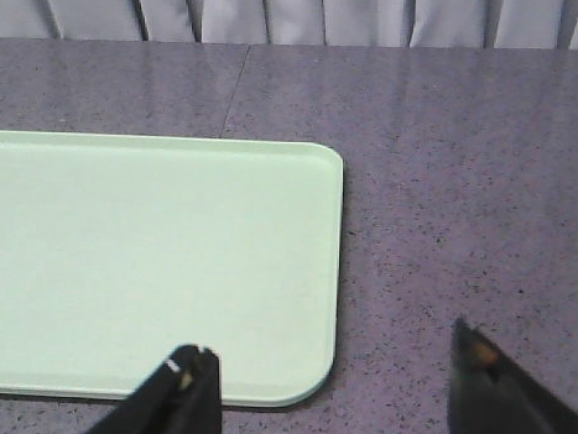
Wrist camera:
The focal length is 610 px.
* **depth reading for the point at [265, 324]:** 38.3 cm.
* **depth reading for the point at [19, 168]:** 52.5 cm.
* **depth reading for the point at [191, 8]:** 73.8 cm.
* **depth reading for the point at [498, 62]:** 67.7 cm.
* **depth reading for the point at [53, 309]:** 39.9 cm.
* **depth reading for the point at [152, 322]:** 38.8 cm.
* **measured depth of the point at [36, 369]:** 36.3 cm.
